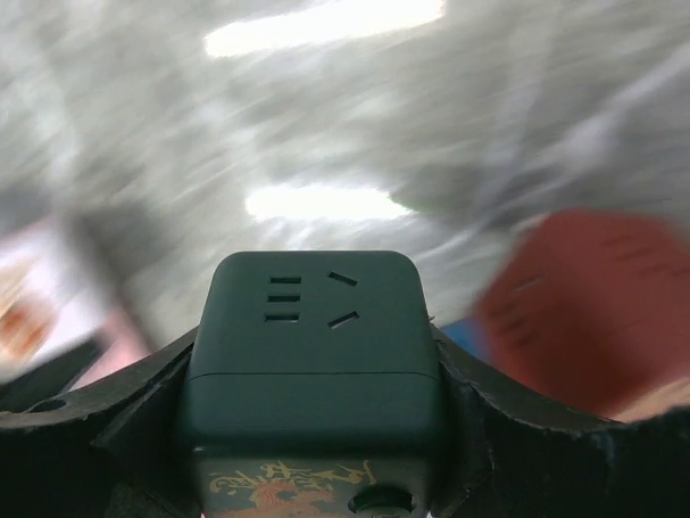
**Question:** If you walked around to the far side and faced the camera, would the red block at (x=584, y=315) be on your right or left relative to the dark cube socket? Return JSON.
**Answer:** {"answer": "left"}

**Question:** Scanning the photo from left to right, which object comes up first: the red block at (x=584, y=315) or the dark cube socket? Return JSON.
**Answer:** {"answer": "the dark cube socket"}

